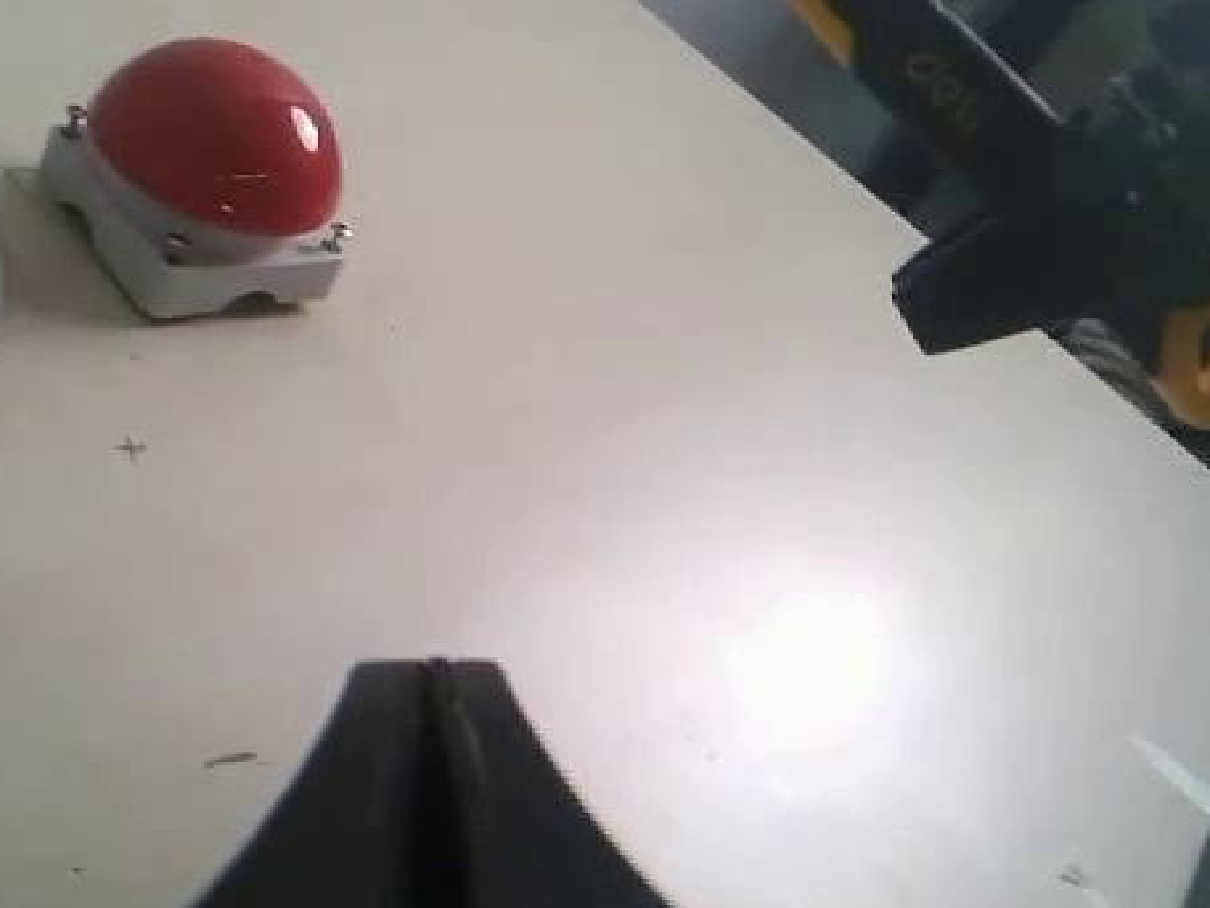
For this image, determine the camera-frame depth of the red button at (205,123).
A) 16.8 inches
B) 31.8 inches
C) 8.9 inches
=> A
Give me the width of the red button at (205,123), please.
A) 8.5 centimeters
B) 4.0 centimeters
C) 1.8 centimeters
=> A
